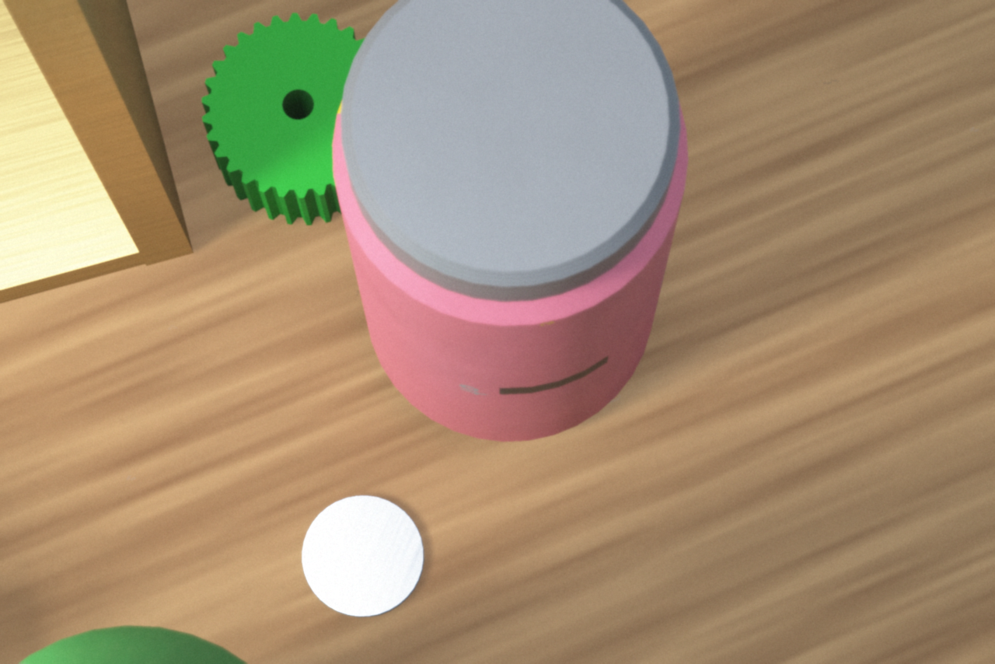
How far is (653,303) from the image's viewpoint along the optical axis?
512mm

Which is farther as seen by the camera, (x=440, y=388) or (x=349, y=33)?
(x=349, y=33)

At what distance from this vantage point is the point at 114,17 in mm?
518

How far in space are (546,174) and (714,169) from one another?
14.6 centimetres

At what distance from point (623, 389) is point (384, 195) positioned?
143mm

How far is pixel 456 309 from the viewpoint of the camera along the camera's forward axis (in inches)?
17.78

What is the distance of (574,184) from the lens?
437 mm

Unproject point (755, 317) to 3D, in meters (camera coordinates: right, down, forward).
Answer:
(0.055, -0.003, 0.571)

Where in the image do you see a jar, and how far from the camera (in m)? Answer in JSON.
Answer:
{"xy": [510, 204], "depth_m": 0.436}

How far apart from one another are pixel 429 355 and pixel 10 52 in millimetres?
137

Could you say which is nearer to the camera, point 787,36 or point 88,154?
point 88,154

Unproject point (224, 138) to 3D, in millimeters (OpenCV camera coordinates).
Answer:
(-57, -40, 557)

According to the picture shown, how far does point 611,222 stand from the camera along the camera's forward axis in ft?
1.428

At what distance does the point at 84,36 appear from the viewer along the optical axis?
43.4 cm

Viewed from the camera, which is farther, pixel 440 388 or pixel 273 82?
pixel 273 82

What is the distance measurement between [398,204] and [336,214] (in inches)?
5.56

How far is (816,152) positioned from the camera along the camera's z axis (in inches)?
22.78

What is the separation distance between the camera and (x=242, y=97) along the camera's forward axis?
0.559 m

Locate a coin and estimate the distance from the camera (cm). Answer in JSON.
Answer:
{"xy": [363, 556], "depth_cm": 55.8}
